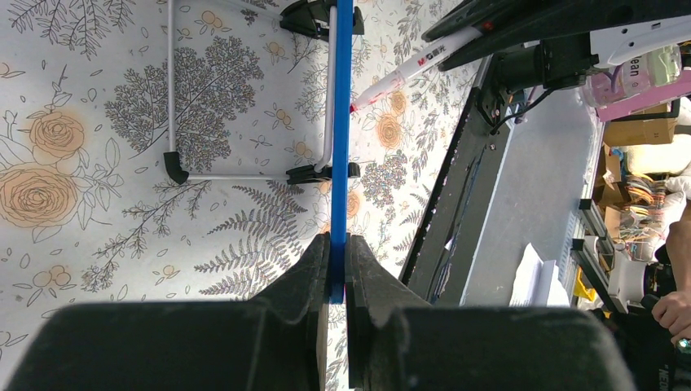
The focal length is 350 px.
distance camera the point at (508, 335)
The point at (508, 335) sits about 0.032 m away.
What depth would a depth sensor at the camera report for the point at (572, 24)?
0.146 m, roughly.
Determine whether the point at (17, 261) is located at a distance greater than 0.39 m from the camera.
no
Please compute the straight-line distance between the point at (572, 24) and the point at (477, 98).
approx 0.421 m
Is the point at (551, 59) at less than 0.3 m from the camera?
no
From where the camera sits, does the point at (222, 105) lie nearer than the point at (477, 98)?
yes
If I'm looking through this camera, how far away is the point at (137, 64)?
It's about 0.250 m away.
